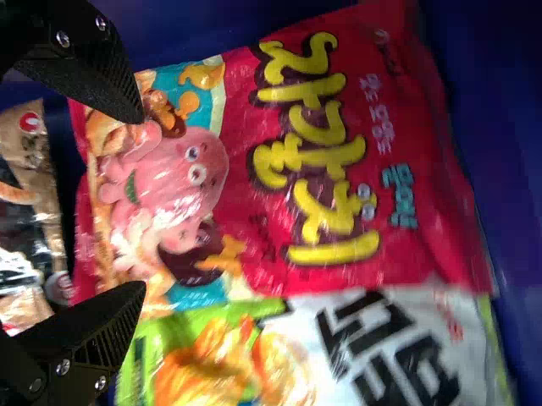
The Euclidean distance from the brown bag at column 25, row 211 to the red snack bag at column 340, row 170 measures 0.215 meters.
The red snack bag at column 340, row 170 lies at roughly 0.162 meters from the camera.
The point at column 173, row 160 and the point at column 356, row 328 sit about 0.131 meters from each other.
The distance from the camera to the point at column 238, row 215 comes out to 0.170 meters.
The brown bag at column 25, row 211 sits 0.228 meters from the camera.
The distance separating the point at column 306, row 109 and the point at column 301, row 203 is roughly 0.048 meters.
The point at column 306, row 109 sits 0.168 meters from the camera.
